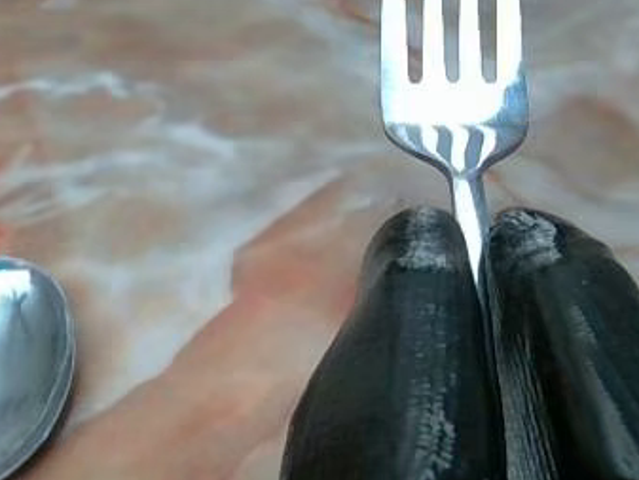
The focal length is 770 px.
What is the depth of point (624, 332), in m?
0.07
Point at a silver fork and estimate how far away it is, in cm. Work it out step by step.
Location: (465, 122)
Edges: (382, 93), (526, 93)
Apparent span = 526 − 382 = 144 px
Physical span ≈ 2.4 cm
Distance from the camera = focal length × physical span ÷ apparent span = 770 × 2.4 ÷ 144 = 12.8 cm
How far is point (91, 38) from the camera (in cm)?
34.4
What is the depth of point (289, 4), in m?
0.39
